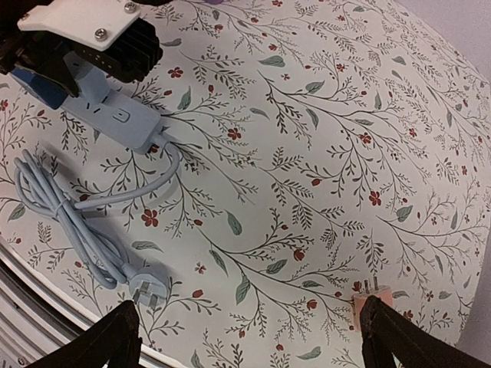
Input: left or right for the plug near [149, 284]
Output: Left.
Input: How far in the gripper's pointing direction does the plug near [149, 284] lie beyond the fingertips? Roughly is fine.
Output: 0.09m.
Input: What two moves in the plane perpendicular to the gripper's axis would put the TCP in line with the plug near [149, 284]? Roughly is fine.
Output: Left 0.09m, down 0.08m.
